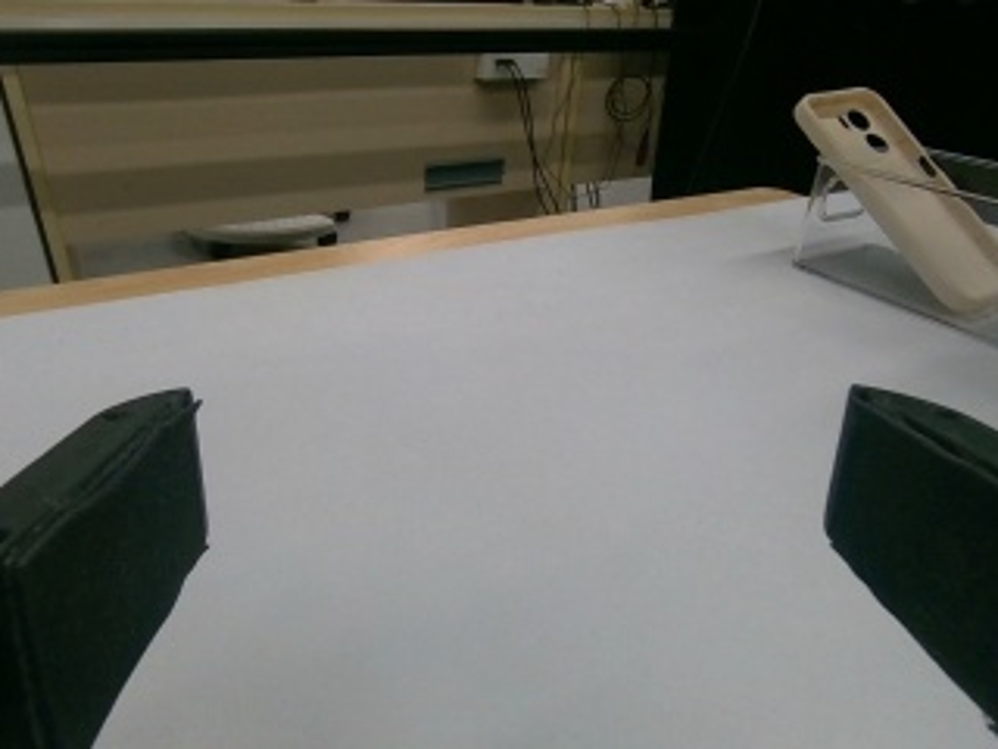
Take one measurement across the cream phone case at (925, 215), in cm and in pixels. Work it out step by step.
Physical span ≈ 17.4 cm
Endpoints: (825, 92), (996, 303)
Apparent span = √((996 − 825)² + (303 − 92)²) = 272 px
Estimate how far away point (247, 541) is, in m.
0.225
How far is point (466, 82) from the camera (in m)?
1.503
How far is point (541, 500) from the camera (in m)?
0.246
